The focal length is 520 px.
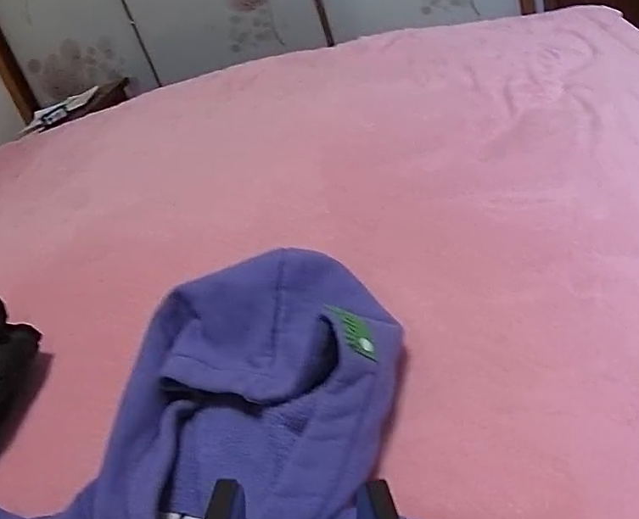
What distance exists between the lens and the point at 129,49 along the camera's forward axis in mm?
1894

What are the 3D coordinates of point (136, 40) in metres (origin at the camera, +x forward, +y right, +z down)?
(1.866, -0.711, -0.909)

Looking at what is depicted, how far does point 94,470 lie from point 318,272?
0.233m

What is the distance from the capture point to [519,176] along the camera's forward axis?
1.643 ft

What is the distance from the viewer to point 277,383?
33.3 cm

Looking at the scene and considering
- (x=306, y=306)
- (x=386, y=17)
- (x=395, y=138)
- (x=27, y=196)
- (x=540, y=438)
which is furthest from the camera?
(x=386, y=17)

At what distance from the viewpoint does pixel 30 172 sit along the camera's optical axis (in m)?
1.120

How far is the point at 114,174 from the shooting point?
2.860ft

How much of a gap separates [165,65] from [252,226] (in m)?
1.654

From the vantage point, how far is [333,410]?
10.63 inches

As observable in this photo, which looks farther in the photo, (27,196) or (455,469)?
(27,196)

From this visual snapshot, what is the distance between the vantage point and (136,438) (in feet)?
1.084

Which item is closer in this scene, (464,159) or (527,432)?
(527,432)

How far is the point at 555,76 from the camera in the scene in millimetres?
697

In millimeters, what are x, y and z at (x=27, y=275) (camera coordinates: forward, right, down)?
(667, -420, 8)

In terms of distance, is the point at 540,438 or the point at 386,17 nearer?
the point at 540,438

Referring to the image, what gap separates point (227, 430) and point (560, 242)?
306 millimetres

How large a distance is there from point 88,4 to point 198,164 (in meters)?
1.532

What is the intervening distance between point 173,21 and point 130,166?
1227 millimetres

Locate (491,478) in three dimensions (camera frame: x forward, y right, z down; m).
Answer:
(0.263, 0.099, 0.120)

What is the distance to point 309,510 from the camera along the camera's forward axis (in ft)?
0.791

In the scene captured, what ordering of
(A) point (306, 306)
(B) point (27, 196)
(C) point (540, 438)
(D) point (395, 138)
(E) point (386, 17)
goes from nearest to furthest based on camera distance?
(C) point (540, 438) < (A) point (306, 306) < (D) point (395, 138) < (B) point (27, 196) < (E) point (386, 17)

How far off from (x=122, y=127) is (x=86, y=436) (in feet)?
2.958
